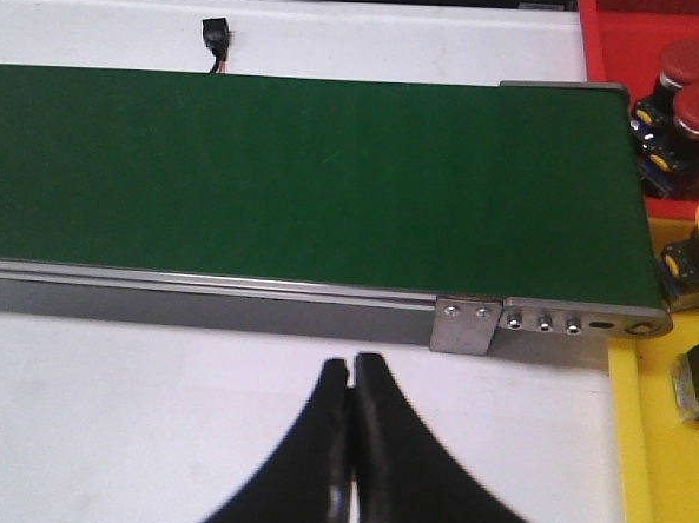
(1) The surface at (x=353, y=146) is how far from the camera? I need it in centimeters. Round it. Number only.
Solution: 34
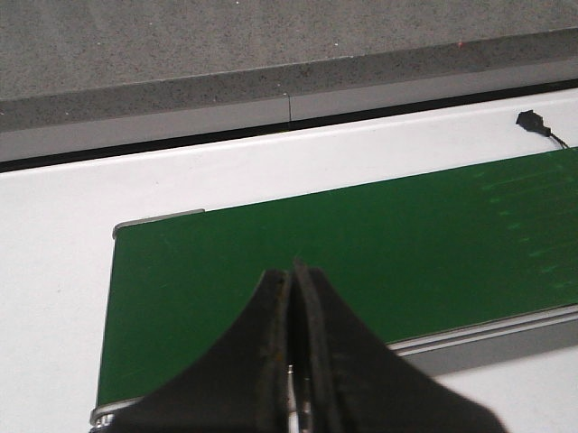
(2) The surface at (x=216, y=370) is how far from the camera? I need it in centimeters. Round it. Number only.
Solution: 7
